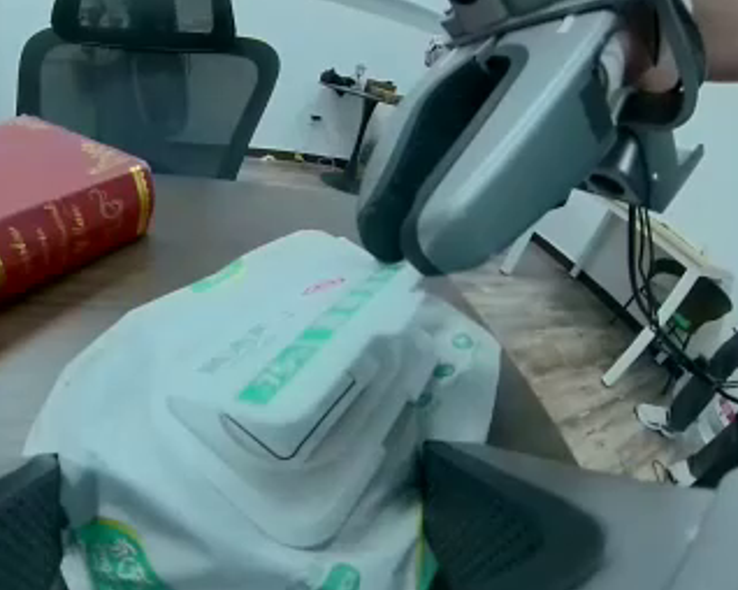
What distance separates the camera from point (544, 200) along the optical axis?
10.9 centimetres

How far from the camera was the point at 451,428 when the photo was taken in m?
0.109

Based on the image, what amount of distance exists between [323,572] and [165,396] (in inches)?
2.18

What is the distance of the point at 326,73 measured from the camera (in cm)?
236.8

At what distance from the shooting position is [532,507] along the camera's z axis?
6.0cm

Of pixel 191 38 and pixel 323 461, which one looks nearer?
pixel 323 461

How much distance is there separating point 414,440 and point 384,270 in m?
0.089

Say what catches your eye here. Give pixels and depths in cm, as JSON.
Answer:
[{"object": "hard white lid", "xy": [286, 384], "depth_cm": 9.2}]

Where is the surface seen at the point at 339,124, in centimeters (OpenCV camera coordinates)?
(-18.5, -146.5, 289.4)

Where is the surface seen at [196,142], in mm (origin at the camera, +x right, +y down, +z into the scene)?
(-294, -280, 545)

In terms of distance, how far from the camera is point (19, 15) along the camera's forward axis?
3.771 ft

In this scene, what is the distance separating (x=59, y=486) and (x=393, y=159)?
0.489 feet

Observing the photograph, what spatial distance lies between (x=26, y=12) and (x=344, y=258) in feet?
9.793

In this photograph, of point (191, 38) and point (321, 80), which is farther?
point (321, 80)

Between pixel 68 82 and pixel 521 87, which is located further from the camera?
pixel 68 82

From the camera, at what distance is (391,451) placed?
0.092 m

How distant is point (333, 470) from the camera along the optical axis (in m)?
0.080

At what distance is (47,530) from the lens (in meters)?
0.045
